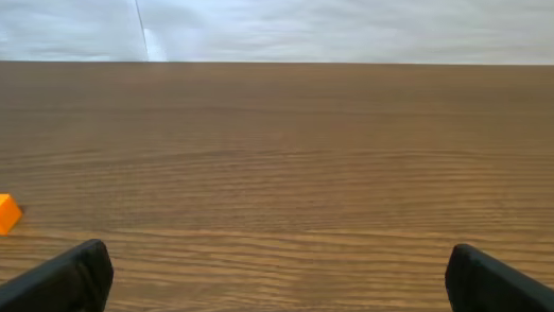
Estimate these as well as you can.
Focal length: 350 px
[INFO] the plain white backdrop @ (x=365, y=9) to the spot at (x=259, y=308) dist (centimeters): 48.7
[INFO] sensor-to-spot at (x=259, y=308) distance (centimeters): 25.7
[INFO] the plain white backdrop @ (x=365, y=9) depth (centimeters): 55.8
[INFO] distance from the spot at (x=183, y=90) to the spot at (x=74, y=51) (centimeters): 24.7
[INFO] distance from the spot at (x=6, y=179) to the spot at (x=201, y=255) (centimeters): 24.3
